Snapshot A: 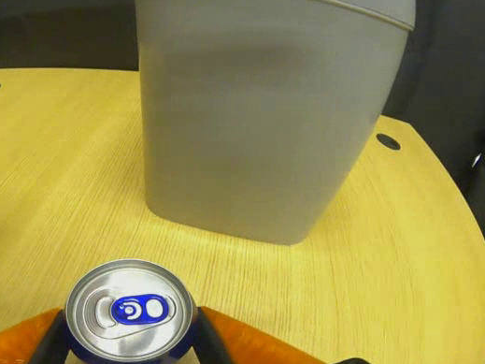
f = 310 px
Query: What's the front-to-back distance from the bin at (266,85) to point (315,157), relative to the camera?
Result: 0.04 m
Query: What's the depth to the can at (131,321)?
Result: 0.11 m
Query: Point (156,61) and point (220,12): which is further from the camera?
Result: point (156,61)
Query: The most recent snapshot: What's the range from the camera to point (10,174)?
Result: 0.27 m
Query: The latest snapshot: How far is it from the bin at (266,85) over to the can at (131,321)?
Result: 0.17 m
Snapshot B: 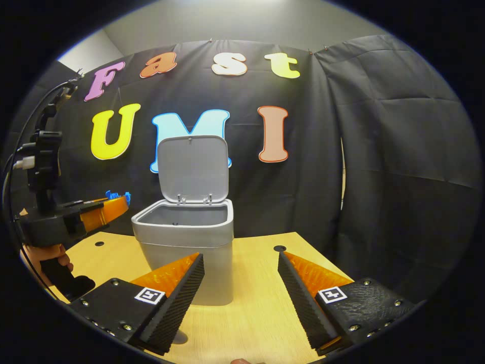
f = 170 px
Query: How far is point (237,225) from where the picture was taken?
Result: 0.74 m
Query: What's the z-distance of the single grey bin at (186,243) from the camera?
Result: 0.24 m
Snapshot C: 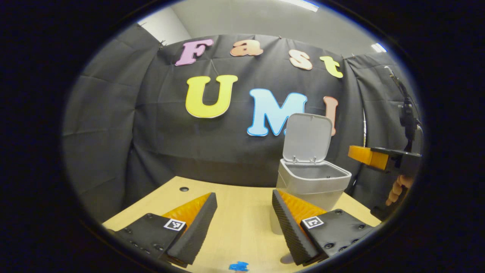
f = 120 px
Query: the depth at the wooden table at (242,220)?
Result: 0.42 m
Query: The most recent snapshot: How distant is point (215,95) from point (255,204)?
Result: 0.77 m
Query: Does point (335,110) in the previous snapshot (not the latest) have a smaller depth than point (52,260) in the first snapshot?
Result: no
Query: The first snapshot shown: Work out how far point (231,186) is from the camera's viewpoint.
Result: 0.25 m
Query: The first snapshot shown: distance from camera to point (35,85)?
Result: 0.46 m
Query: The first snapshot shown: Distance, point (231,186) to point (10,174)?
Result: 0.26 m
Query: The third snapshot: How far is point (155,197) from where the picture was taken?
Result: 0.46 m
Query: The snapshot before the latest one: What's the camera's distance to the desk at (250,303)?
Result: 0.30 m
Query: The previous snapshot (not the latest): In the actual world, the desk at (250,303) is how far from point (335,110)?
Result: 0.96 m
